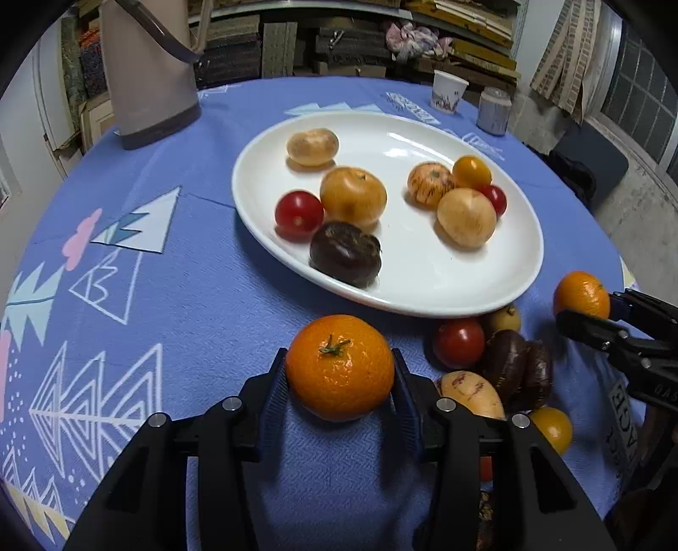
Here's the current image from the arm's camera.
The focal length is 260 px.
Let me know the depth of the point at (304, 120).
A. 6.3 centimetres B. 22.5 centimetres C. 11.9 centimetres
-> B
Let me know the depth of the point at (272, 233).
A. 7.3 centimetres B. 15.0 centimetres C. 3.5 centimetres
-> B
Let me know the depth of the point at (314, 326).
A. 10.4 centimetres B. 20.0 centimetres
-> A
Let me know the depth of the point at (390, 471).
A. 10.4 centimetres B. 5.4 centimetres
-> A
Let me know the depth of the point at (215, 389).
A. 11.9 centimetres B. 18.7 centimetres C. 29.4 centimetres D. 7.6 centimetres
-> A
Let me know the depth of the point at (123, 364).
A. 18.3 centimetres B. 7.3 centimetres C. 4.7 centimetres D. 11.6 centimetres
-> D
what is distance of the point at (489, 438) to the camera
A. 4.3 centimetres B. 6.2 centimetres C. 13.5 centimetres D. 9.2 centimetres
-> B
